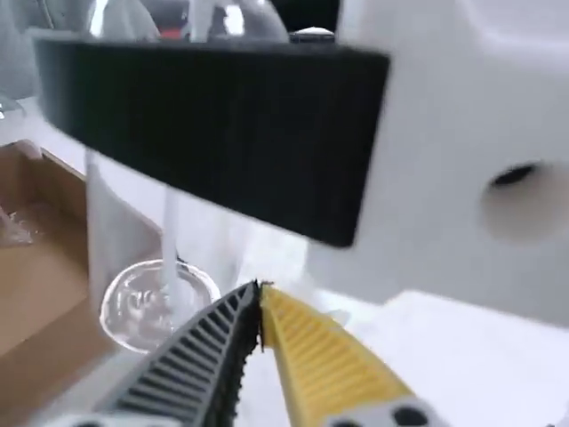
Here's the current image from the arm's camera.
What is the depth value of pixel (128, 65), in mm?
55
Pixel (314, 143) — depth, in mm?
52
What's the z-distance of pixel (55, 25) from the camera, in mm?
468
